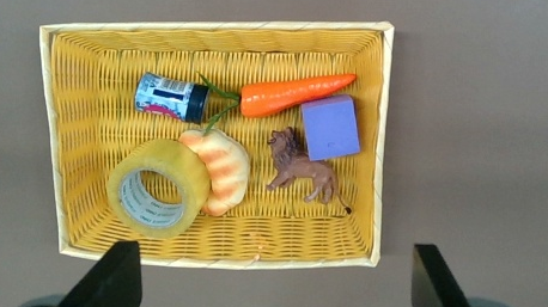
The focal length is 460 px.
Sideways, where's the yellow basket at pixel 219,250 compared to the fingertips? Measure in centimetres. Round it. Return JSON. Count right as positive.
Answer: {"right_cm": -10}
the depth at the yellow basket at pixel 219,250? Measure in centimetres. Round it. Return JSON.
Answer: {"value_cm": 57}
